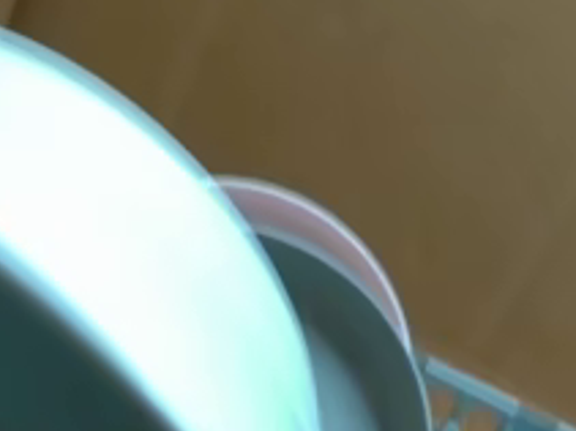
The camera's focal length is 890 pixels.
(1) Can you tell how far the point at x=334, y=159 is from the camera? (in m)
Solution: approximately 0.854 metres
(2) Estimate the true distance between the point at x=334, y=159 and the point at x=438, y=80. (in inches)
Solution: approximately 4.9 inches
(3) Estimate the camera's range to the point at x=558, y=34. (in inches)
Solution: approximately 30.9 inches
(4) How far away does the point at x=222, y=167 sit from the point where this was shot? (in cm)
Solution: approximately 87.7 centimetres
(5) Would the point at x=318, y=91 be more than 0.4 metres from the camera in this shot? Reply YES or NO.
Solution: YES
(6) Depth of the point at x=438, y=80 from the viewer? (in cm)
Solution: approximately 81.6 centimetres
